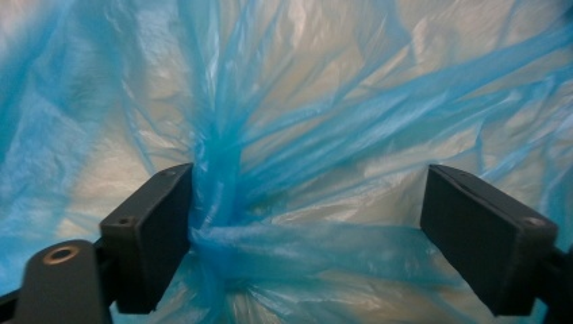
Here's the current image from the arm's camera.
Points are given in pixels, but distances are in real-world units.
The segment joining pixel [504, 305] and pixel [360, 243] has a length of 4.4 cm.
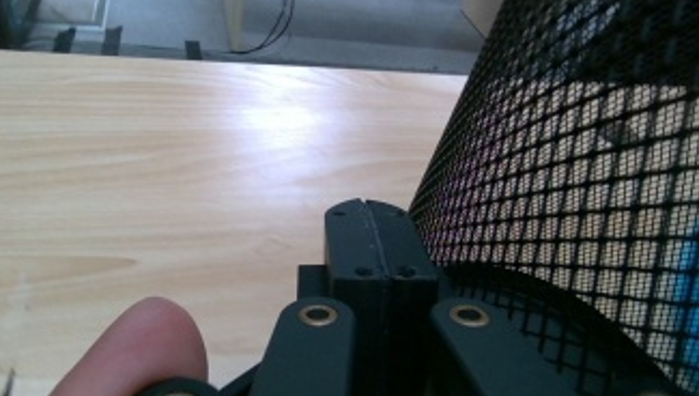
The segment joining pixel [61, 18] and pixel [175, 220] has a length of 160.2 cm.
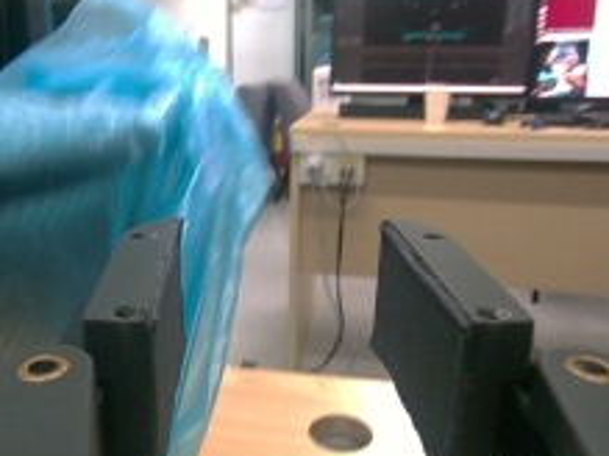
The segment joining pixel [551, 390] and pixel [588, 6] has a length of 204.8 cm.
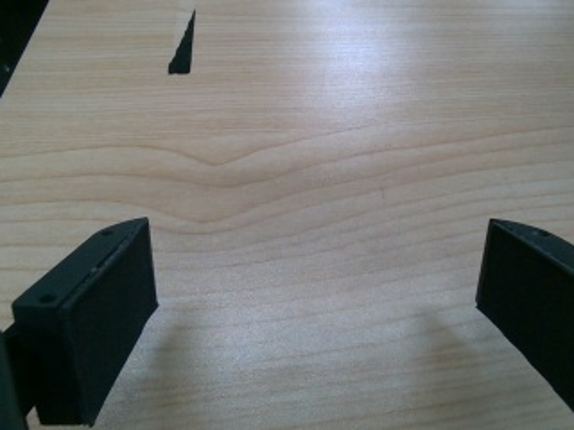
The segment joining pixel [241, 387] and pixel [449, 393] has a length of 5.4 cm.
